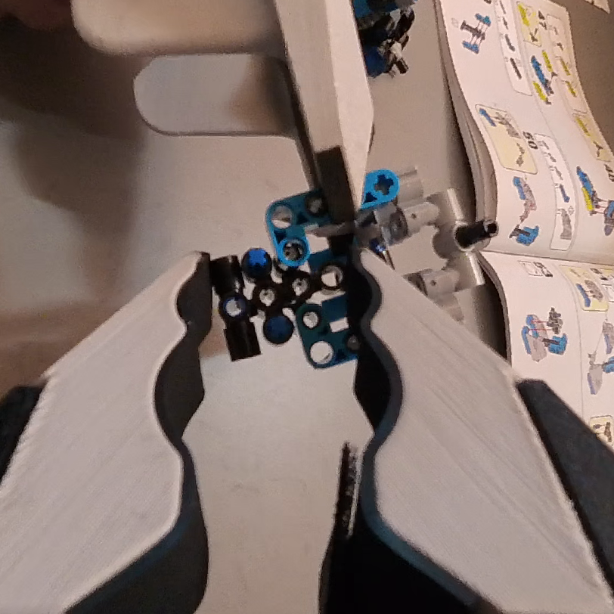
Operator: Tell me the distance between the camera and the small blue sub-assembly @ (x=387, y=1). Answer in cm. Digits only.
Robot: 27.1
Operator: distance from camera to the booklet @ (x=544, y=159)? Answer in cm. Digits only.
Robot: 34.4
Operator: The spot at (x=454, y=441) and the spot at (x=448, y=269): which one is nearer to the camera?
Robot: spot at (x=454, y=441)
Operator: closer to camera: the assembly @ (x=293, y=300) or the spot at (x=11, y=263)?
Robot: assembly @ (x=293, y=300)
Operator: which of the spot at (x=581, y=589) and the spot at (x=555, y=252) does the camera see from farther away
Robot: spot at (x=555, y=252)
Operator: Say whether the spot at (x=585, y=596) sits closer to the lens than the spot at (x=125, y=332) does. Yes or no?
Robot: Yes
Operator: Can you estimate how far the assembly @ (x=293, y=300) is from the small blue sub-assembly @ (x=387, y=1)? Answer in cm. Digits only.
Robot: 18.9
